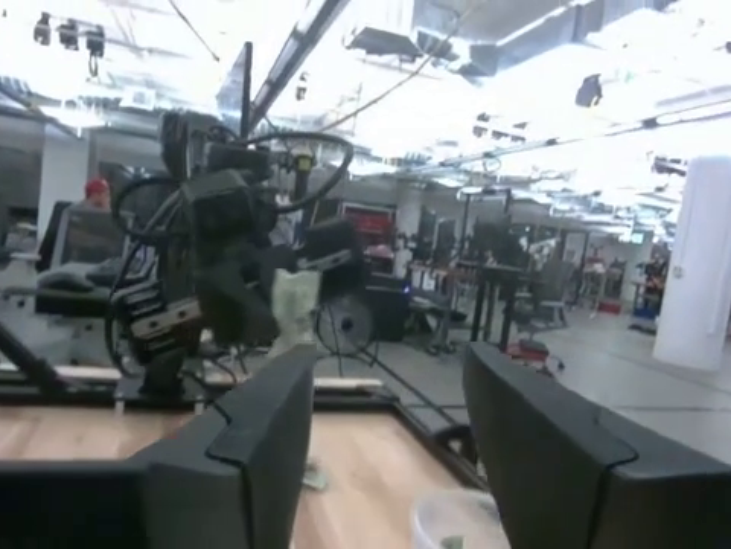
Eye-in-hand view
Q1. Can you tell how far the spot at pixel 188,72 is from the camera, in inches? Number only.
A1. 177.5

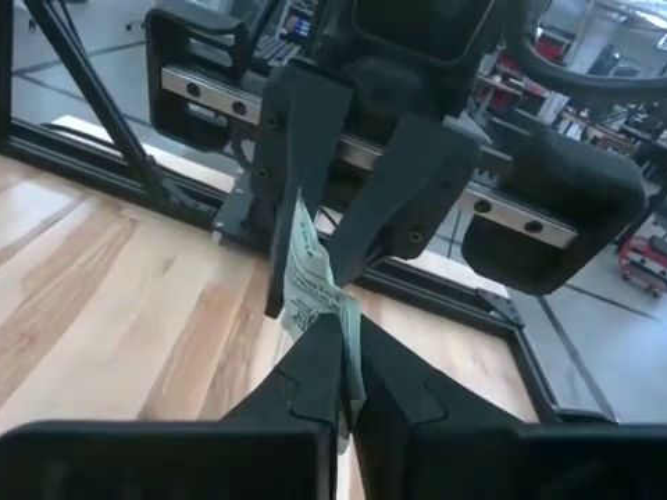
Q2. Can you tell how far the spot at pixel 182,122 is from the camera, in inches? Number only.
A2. 7.8

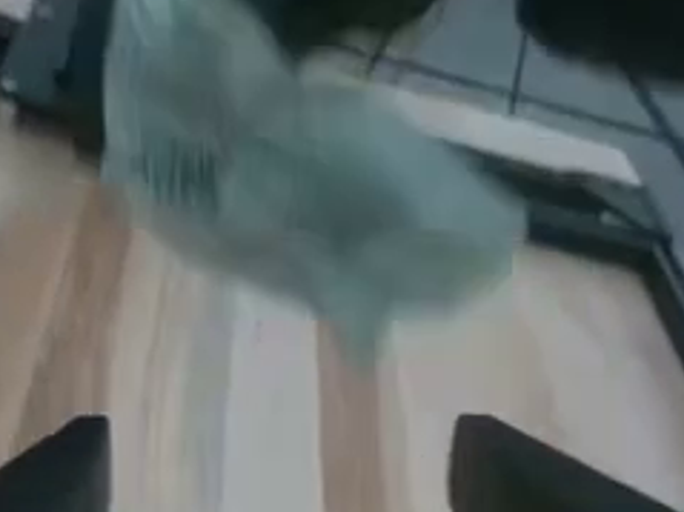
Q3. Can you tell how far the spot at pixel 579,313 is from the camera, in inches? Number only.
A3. 22.6

